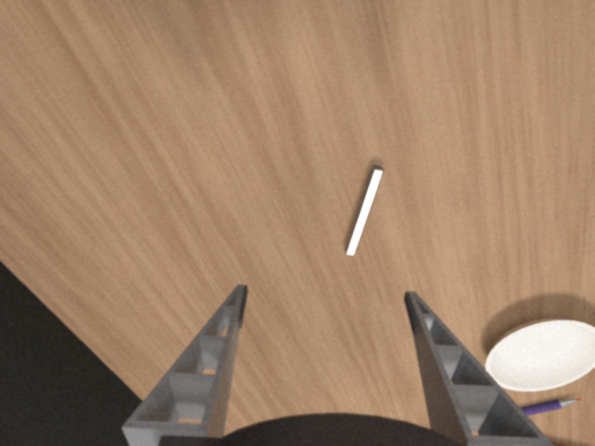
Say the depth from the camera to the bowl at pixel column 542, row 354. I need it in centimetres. Roughly 28.5 cm
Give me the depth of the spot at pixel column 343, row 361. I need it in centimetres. Roughly 30.2 cm
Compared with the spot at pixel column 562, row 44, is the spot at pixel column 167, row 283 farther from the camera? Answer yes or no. Yes
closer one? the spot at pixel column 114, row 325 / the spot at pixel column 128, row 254 The spot at pixel column 128, row 254
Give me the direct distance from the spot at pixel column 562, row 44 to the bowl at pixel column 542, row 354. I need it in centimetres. Roughly 21.5 cm
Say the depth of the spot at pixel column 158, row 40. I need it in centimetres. Roughly 17.7 cm
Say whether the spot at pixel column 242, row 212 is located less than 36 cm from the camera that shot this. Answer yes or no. Yes
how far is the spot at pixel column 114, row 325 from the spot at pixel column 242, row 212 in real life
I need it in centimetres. Roughly 14.0 cm
